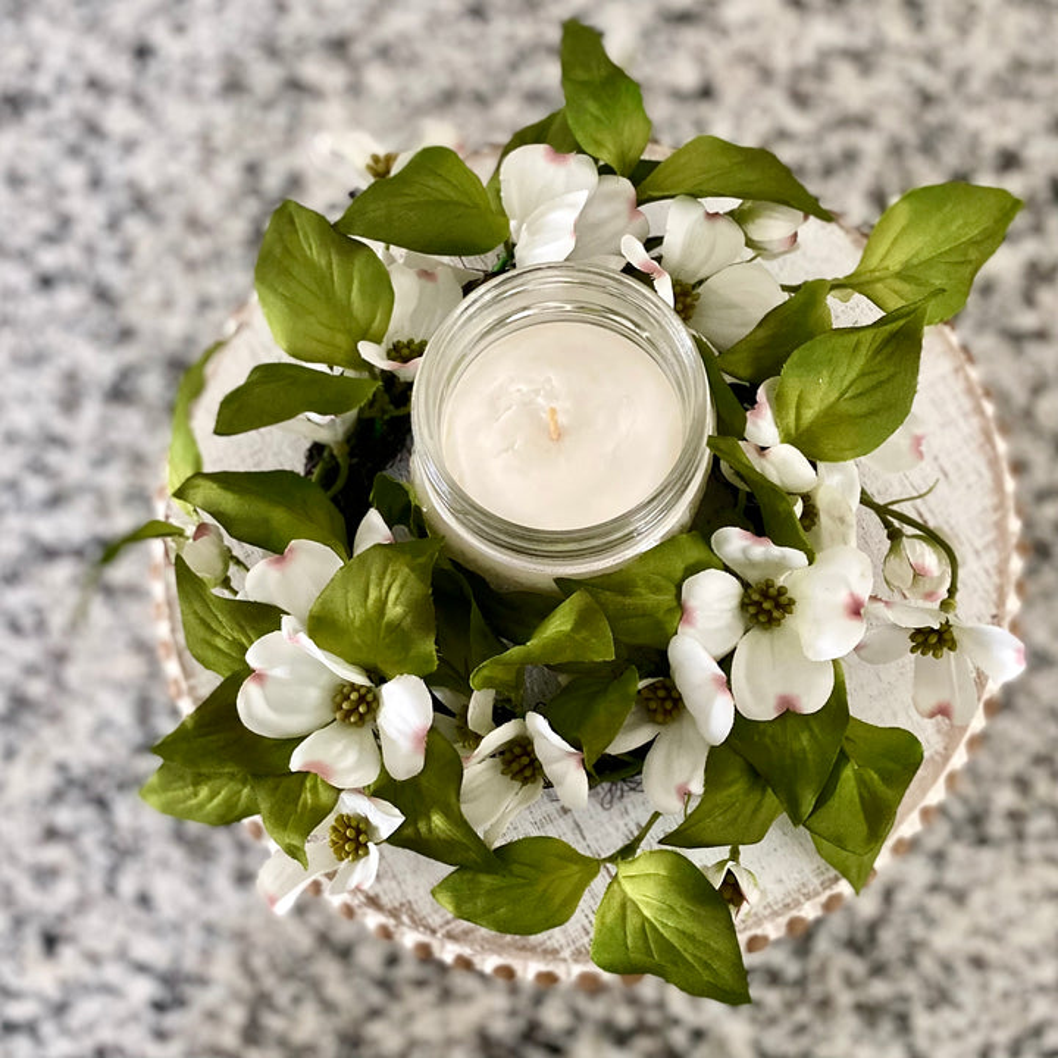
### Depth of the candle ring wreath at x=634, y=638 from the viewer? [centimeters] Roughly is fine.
About 54 cm

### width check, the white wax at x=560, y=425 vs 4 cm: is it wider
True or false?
True

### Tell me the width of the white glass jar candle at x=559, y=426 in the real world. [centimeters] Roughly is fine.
About 8 cm

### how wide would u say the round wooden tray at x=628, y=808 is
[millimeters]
About 275 mm

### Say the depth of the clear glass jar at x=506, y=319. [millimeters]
About 569 mm

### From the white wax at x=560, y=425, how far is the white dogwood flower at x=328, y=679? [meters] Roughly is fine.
About 0.10 m

